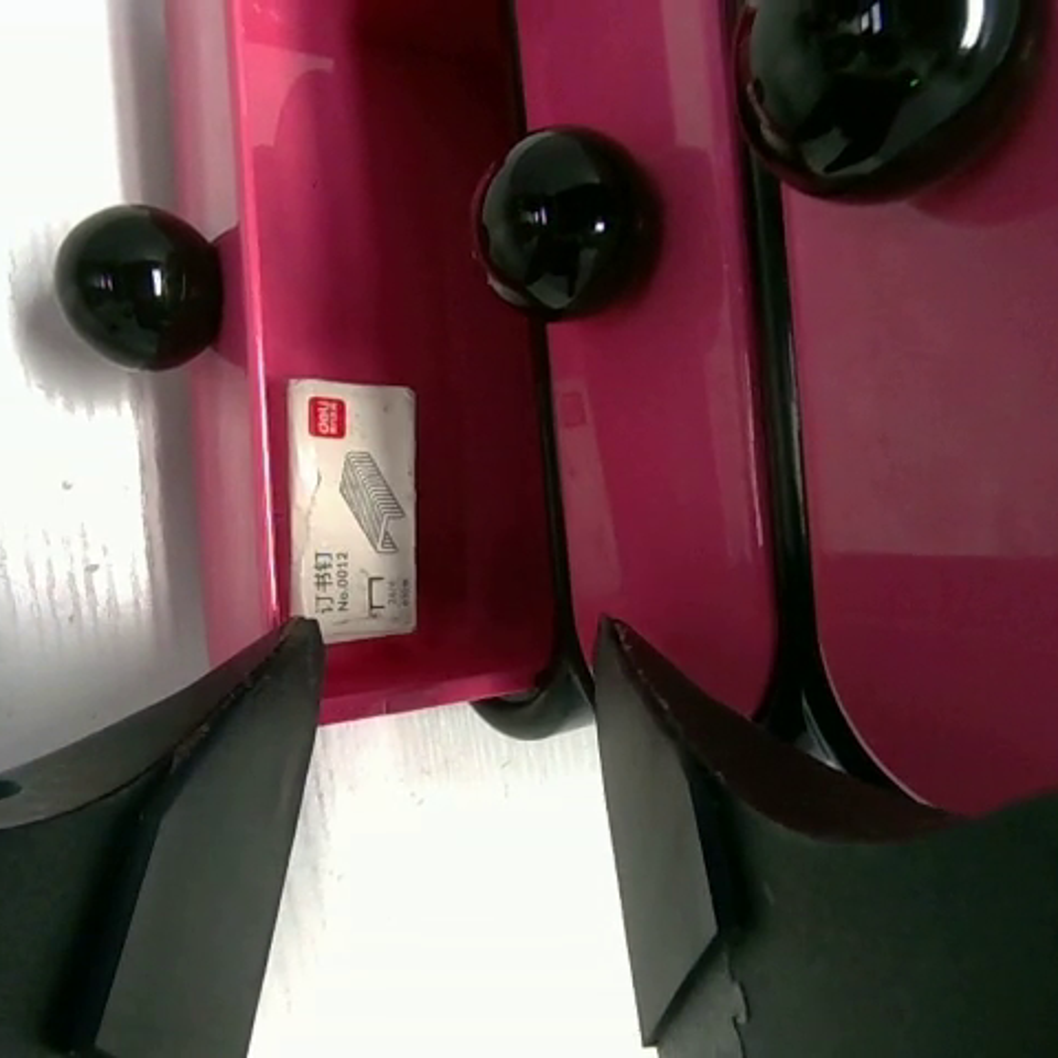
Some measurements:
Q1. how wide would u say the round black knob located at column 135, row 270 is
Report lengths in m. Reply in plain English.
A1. The real width of the round black knob located at column 135, row 270 is roughly 0.029 metres.

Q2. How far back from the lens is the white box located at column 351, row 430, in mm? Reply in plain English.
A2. The white box located at column 351, row 430 sits 184 millimetres from the camera.

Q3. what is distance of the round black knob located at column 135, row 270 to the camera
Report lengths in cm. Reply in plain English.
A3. Seen from the camera, the round black knob located at column 135, row 270 lies at a depth of 15.3 centimetres.

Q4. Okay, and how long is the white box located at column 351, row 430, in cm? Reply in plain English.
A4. The true length of the white box located at column 351, row 430, not its pixel size, is 5.4 centimetres.

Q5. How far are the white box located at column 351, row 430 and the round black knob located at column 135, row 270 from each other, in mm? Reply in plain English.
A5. The round black knob located at column 135, row 270 lies at a distance from the white box located at column 351, row 430 of about 52 millimetres.

